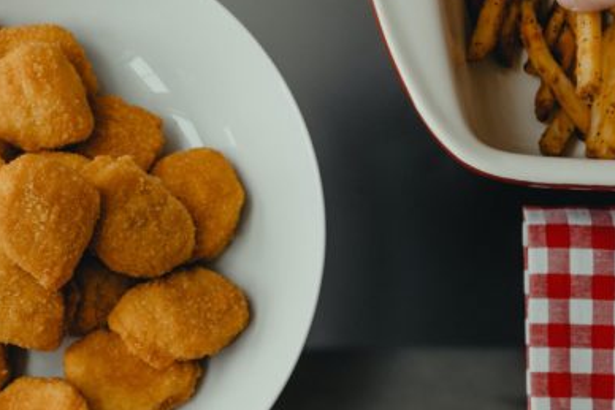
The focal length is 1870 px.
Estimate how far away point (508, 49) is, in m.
0.74
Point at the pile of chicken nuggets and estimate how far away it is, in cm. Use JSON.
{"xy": [18, 249], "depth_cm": 70.1}
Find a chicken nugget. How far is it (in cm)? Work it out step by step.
Location: (126, 382)
Endpoints: (64, 363), (190, 398)
Size in the image = √((190 - 64)² + (398 - 363)²) = 131 px
Physical size ≈ 5.2 cm
Depth = focal length × physical size / size in the image = 1870 × 5.2 / 131 = 74.2 cm
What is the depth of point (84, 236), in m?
0.71
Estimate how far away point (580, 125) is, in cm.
71.3
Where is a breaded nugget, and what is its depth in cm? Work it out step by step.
Location: (179, 317)
Endpoints: (111, 328), (248, 304)
Size in the image = √((248 - 111)² + (328 - 304)²) = 139 px
Physical size ≈ 5.4 cm
Depth = focal length × physical size / size in the image = 1870 × 5.4 / 139 = 72.6 cm
